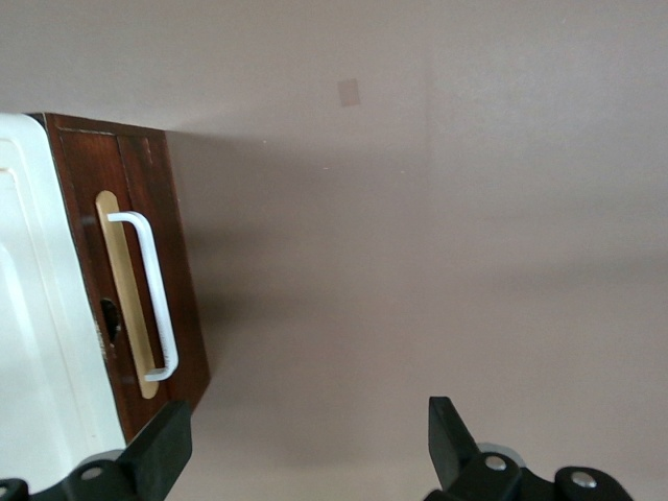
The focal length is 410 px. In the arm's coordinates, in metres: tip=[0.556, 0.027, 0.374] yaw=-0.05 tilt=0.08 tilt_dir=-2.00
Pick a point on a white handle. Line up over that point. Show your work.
White handle: pixel (147, 244)
Going straight down, the gripper lands at: (334, 227)
Gap right in the image ≈ -0.169 m
Gap up in the image ≈ 0.012 m, ignoring height (the point only appears below the landing spot because of the viewpoint)
Image right, in the arm's axes = (cos(yaw), sin(yaw)) = (cos(-0.05), sin(-0.05)) = (0.999, -0.050)
Image up, in the arm's axes = (-sin(yaw), cos(yaw)) = (0.050, 0.999)
Move = gap right * image right + gap up * image up = -0.169 * (0.999, -0.050) + 0.012 * (0.050, 0.999) = (-0.168, 0.020) m
New position = tip + move = (0.556, 0.027) + (-0.168, 0.020) = (0.388, 0.047) m
Length of the move = sqrt((-0.168)^2 + 0.020^2) = 0.169 m
Lined up to begin with (within 0.02 m)? 0.169 >= 0.02, so no
